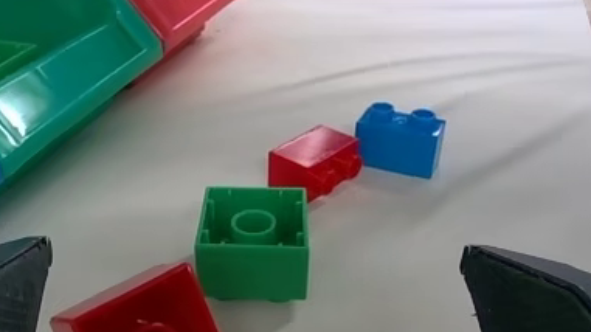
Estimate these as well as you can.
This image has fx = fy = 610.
Is the small blue block located at (399, 143) too wide to be grasped by fingers that can open only to 4.9 cm? (Y/N) Answer: N
Tell me which way the small blue block located at (399, 143) should move sideways to be centred in the frame. Answer: left
